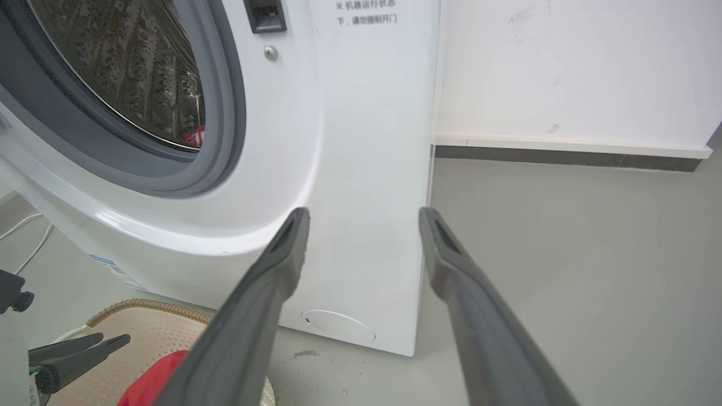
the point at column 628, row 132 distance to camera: 66 cm
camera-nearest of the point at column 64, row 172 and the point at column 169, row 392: the point at column 169, row 392
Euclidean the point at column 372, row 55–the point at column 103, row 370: 58 cm
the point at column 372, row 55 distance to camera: 14 cm
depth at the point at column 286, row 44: 17 cm
